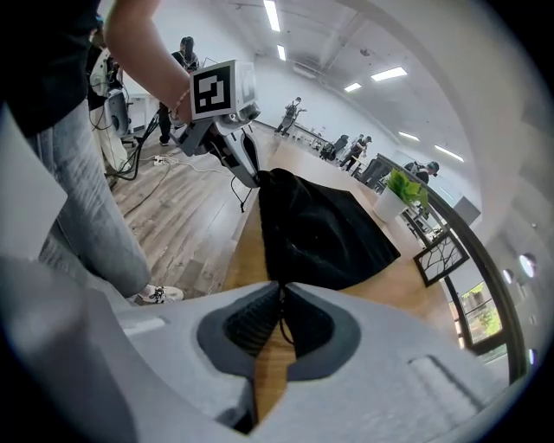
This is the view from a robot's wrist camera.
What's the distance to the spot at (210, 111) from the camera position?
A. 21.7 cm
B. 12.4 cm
B
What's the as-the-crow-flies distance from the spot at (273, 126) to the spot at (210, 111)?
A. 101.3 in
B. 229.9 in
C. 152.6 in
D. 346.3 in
B
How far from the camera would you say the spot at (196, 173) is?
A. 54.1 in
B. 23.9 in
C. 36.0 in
A
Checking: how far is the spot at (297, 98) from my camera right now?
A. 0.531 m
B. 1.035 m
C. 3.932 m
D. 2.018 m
C
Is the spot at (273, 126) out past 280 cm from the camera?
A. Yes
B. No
A
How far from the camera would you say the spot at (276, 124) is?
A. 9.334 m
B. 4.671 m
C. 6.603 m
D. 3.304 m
B
